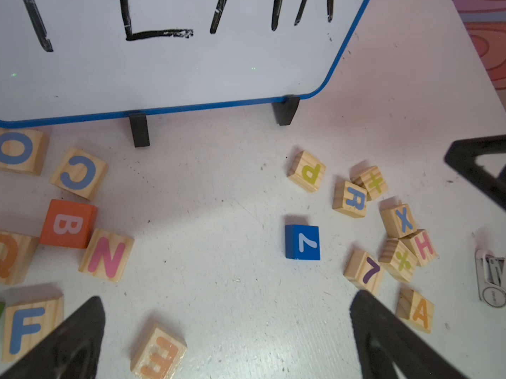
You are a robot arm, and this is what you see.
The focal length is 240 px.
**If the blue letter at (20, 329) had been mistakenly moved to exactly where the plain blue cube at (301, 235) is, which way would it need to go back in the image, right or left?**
Left

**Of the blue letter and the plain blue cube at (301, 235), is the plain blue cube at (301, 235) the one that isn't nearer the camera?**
Yes

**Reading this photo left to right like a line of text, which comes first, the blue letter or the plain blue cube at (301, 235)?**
The blue letter

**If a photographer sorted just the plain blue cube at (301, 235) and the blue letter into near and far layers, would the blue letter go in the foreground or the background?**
The foreground

